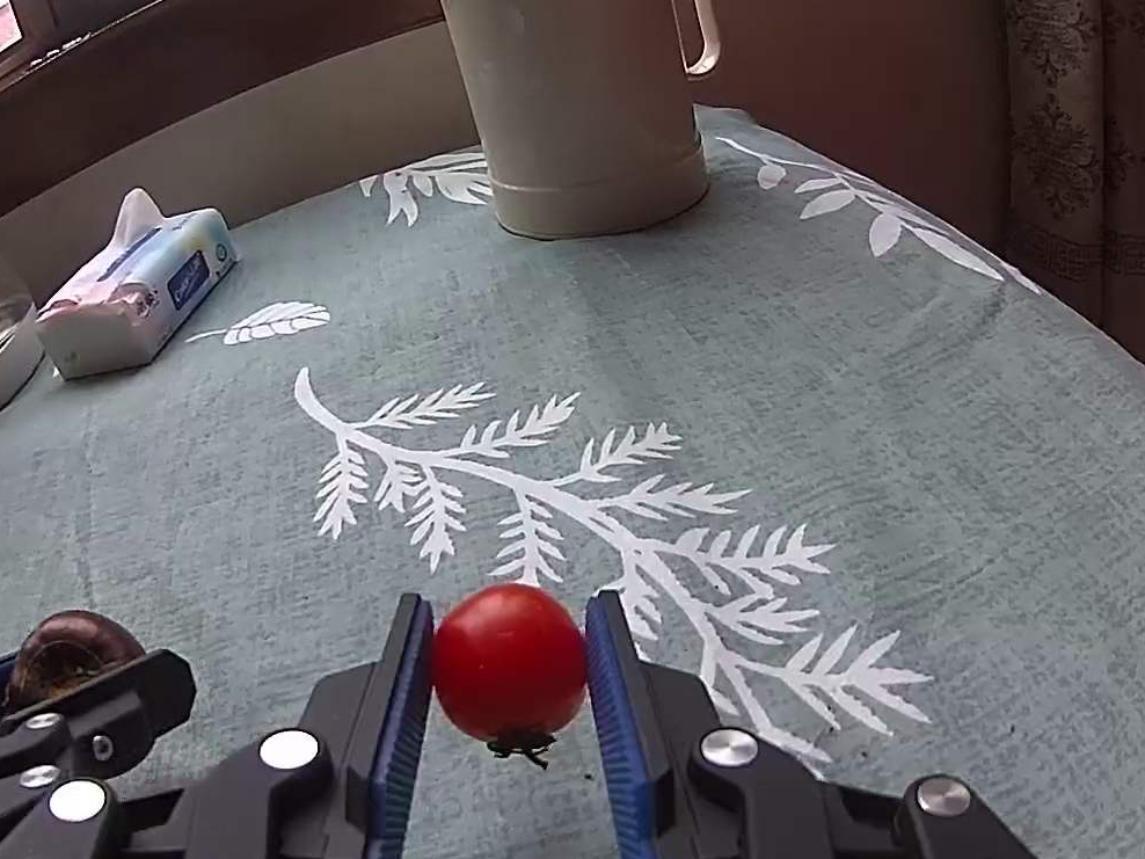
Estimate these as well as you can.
**Tell me how wide the small red cherry tomato is. Tell me briefly.**
Best guess: 27 mm.

